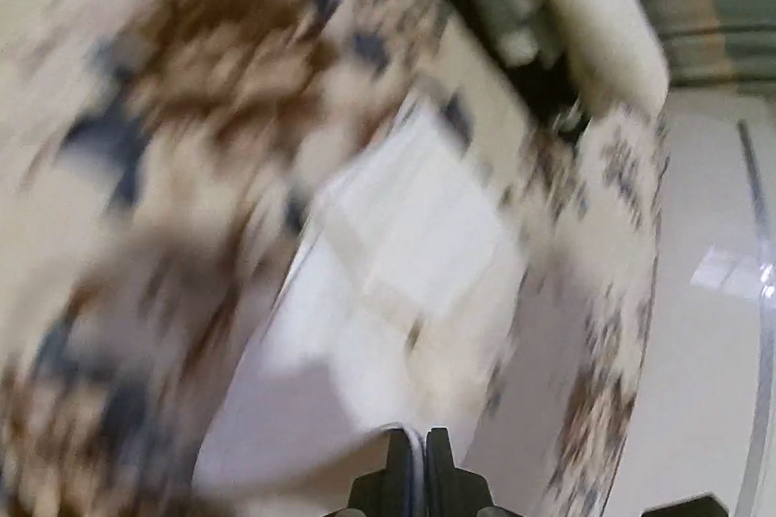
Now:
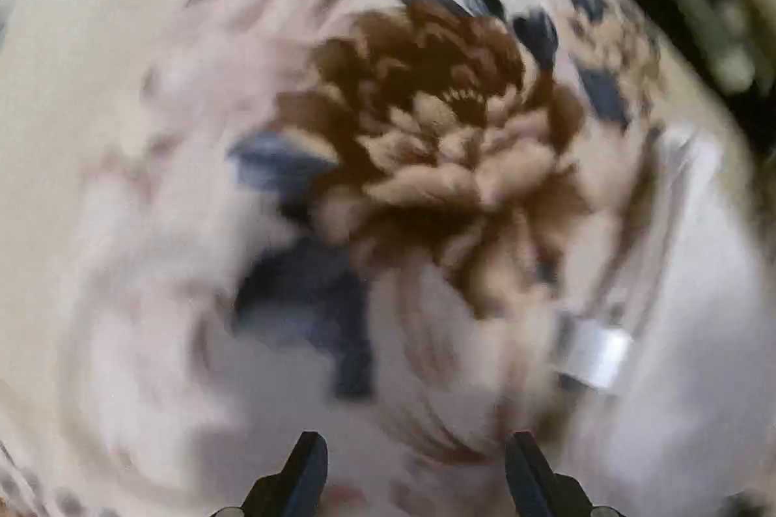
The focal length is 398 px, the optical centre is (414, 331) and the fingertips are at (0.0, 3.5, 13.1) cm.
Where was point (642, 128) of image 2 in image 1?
[401, 75]
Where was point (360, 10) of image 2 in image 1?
out of view
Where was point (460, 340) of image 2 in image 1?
[205, 185]
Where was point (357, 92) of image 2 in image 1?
[177, 22]
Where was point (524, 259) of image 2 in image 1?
[265, 143]
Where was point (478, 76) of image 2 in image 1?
[261, 22]
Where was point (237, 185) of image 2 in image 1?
[85, 71]
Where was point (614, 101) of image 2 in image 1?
[377, 53]
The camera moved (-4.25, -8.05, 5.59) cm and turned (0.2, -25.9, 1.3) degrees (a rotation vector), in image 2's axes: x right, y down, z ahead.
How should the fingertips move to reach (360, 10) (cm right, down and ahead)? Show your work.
Same point in image 1: out of view, so can't triangulate
Depth ≈ 13.8 cm
Right of the camera ≈ -2.5 cm
Down from the camera ≈ -14.8 cm
Offset = (right, down, depth) - fingertips = (-2.5, -14.8, 13.8) - (0.0, 3.5, 13.1) = (-2.5, -18.3, 0.7) cm
Would the fingertips close on that exact spot? no
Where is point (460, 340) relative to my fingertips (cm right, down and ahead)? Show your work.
Same point in image 1: (205, 185)
Lens distortion: too large to triangulate
Depth ≈ 15.8 cm
Right of the camera = (x - centre x) × depth / focal length = (460 - 414) × 15.8 / 398 = 1.8 cm
Down from the camera = (y - centre y) × depth / focal length = (340 - 331) × 15.8 / 398 = 0.4 cm
Offset = (right, down, depth) - fingertips = (1.8, 0.4, 15.8) - (0.0, 3.5, 13.1) = (1.8, -3.1, 2.7) cm
Would the fingertips close on that exact spot? no
